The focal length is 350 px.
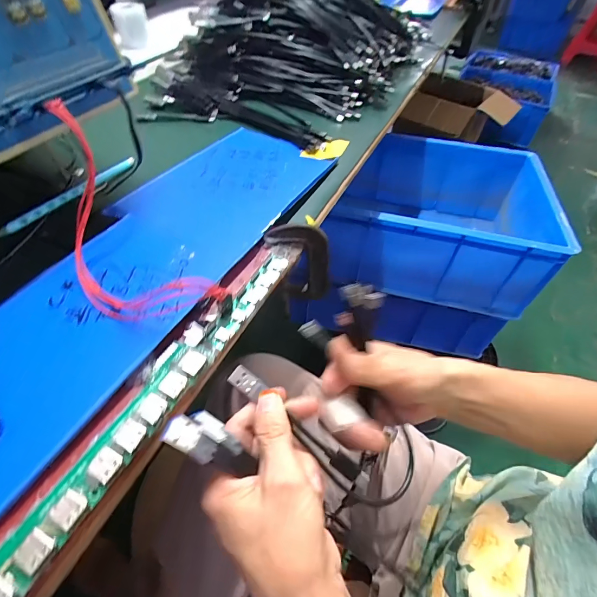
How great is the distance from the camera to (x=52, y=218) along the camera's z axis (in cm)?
32.2

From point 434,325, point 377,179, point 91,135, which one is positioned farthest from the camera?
point 377,179

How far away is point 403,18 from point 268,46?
33.6cm

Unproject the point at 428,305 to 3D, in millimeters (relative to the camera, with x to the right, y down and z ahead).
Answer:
(256, 14, 686)

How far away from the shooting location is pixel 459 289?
627 mm

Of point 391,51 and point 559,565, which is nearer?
point 559,565

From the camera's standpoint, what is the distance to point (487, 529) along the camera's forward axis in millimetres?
314

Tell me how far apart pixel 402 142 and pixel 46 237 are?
0.688 meters

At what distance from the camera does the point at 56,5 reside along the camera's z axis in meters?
0.255

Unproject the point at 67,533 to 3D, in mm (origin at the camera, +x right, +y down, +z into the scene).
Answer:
(-114, 116, 172)

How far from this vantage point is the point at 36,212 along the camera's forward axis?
30.9cm

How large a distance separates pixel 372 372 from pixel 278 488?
91mm

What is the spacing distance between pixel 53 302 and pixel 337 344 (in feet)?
0.687

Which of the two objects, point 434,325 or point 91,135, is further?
point 434,325

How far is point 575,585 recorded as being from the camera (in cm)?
21.5

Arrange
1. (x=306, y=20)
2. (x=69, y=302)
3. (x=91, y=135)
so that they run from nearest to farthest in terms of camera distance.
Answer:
(x=69, y=302)
(x=91, y=135)
(x=306, y=20)

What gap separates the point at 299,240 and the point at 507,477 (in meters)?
0.349

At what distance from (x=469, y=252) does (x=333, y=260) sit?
23.0 centimetres

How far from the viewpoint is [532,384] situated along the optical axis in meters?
0.285

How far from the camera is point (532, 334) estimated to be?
1205 mm

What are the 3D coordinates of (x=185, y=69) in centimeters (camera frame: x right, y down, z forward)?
(-17.2, -34.9, 53.1)

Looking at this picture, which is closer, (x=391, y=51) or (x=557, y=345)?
(x=391, y=51)

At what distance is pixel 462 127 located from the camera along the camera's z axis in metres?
1.848
